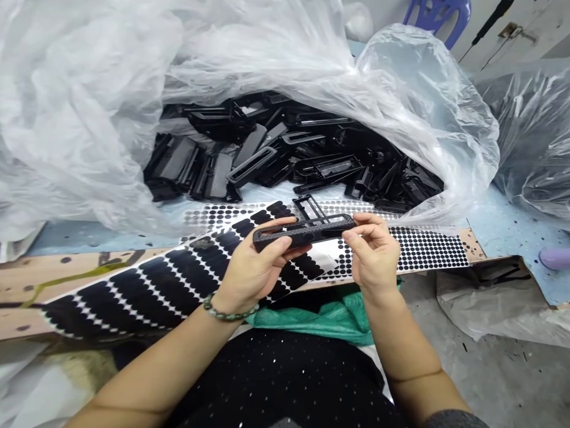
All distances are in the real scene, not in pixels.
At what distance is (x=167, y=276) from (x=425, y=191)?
57.0 cm

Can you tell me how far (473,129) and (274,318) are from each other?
0.74m

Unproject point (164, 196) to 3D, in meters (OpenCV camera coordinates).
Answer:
(-0.219, -0.044, 0.464)

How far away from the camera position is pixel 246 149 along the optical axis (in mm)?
444

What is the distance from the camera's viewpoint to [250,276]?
0.754ft

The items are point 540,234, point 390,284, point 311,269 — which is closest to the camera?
point 390,284

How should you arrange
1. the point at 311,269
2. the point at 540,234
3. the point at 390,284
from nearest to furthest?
1. the point at 390,284
2. the point at 311,269
3. the point at 540,234

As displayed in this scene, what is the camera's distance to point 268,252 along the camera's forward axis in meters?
0.23

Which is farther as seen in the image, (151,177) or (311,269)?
(151,177)

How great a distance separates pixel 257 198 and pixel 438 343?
55.53 inches

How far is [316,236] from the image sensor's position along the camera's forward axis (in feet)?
0.78

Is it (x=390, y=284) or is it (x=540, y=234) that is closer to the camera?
(x=390, y=284)

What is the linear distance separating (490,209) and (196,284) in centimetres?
77.2

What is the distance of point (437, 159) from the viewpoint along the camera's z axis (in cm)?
40.3

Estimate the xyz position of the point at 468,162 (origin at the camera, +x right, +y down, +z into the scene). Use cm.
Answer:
(47.5, -18.6, 41.8)

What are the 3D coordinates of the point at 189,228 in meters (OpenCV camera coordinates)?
(-0.169, 0.037, 0.433)

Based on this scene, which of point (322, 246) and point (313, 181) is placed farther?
point (313, 181)

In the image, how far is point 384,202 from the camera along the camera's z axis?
1.471 feet

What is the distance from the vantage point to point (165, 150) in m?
0.48

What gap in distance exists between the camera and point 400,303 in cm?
21.5

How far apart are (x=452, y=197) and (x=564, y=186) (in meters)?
0.31

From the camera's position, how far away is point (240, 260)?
0.24 meters

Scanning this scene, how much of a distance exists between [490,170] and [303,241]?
1.787ft
